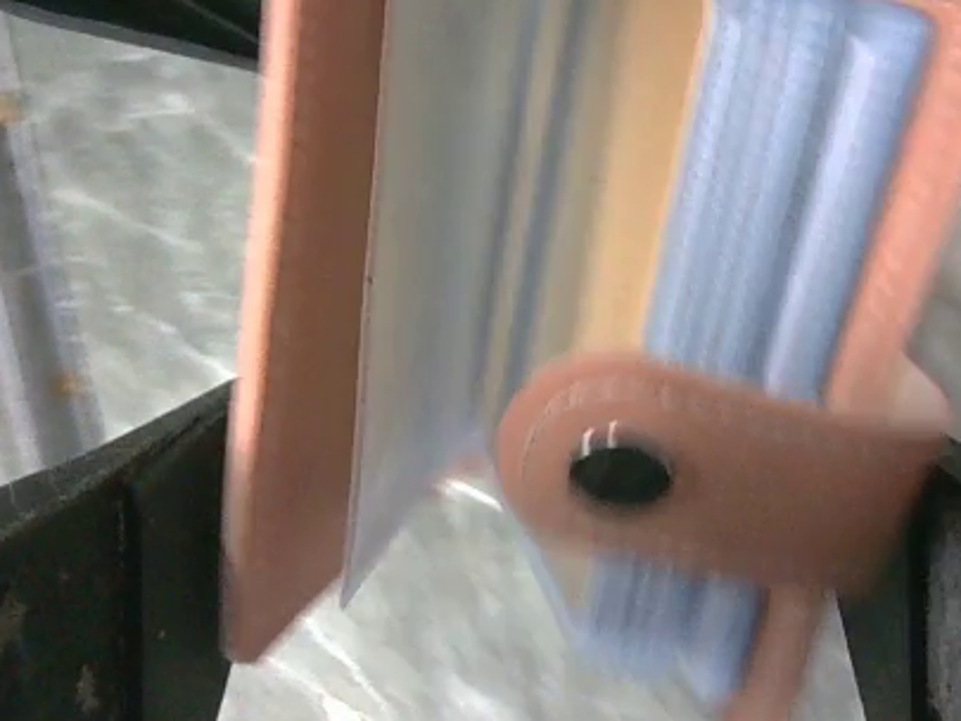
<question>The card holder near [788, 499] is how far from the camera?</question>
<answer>10.3 centimetres</answer>
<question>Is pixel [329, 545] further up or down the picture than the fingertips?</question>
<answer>Down</answer>
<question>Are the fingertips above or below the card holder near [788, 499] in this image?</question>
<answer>Above</answer>
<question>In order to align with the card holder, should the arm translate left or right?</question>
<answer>Right</answer>
